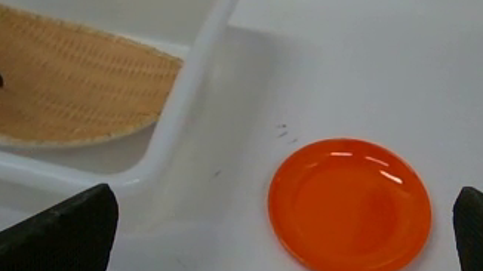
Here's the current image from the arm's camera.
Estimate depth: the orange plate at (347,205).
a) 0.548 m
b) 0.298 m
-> a
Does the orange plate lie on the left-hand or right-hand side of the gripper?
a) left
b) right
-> b
